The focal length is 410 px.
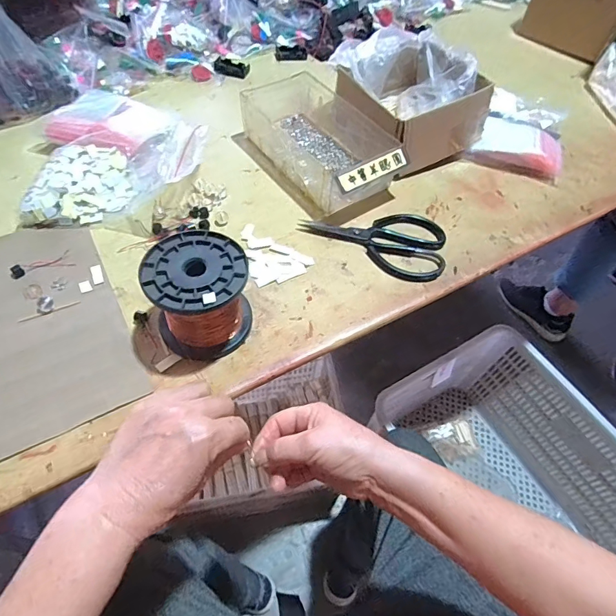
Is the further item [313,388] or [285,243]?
[313,388]

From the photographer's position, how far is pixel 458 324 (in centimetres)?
135.9

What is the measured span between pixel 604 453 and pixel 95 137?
1148 millimetres

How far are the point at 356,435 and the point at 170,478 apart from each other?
0.149 metres

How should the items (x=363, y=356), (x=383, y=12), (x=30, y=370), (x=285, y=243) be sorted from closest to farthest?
(x=30, y=370) → (x=285, y=243) → (x=383, y=12) → (x=363, y=356)

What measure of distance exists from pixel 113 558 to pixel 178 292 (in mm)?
200

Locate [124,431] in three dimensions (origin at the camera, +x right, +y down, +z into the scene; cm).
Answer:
(-13.2, 8.9, 29.9)

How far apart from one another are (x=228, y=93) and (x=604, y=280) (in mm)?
1457

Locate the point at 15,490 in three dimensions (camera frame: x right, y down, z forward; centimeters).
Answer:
(-24.1, 15.0, 34.1)

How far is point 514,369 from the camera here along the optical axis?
103.6 centimetres

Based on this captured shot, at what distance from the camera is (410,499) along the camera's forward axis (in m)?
0.331

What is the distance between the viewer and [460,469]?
109.4 centimetres

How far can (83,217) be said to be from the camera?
0.521 metres

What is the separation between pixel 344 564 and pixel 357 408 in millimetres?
431

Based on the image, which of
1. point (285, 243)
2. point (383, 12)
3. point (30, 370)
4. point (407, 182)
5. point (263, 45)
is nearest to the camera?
point (30, 370)

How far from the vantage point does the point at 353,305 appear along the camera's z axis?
18.61 inches

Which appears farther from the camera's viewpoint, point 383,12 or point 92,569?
point 383,12

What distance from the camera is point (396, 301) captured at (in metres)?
0.483

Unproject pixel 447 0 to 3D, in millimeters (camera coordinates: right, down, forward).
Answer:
(329, -725, 976)

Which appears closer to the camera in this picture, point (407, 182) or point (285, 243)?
point (285, 243)

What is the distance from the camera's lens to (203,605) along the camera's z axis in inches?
19.98

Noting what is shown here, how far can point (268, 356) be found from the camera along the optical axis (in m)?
0.428

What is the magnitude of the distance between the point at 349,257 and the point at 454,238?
0.151m
